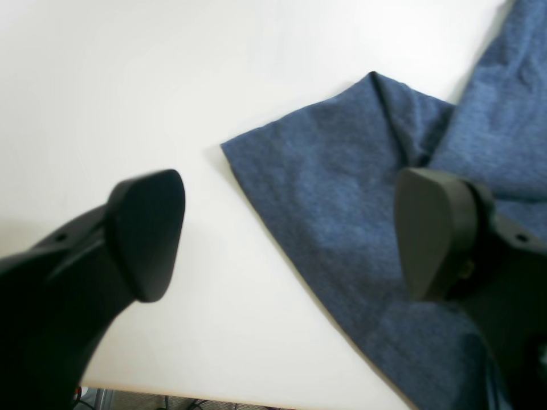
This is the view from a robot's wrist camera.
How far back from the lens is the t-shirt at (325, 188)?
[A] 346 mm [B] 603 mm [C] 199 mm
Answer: C
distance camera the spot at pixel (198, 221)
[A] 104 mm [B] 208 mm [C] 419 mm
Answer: B
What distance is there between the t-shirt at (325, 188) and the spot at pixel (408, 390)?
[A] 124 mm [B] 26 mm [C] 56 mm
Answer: A
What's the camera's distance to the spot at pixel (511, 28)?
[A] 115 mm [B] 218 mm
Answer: B
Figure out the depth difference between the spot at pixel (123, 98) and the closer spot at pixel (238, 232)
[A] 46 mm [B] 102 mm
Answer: A
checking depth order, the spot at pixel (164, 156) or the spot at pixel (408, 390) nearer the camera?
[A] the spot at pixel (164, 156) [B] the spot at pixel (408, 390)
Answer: B
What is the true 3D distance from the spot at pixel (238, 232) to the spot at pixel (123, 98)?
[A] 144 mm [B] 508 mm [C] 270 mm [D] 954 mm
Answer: A
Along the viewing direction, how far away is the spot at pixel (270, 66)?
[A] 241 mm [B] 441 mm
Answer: A
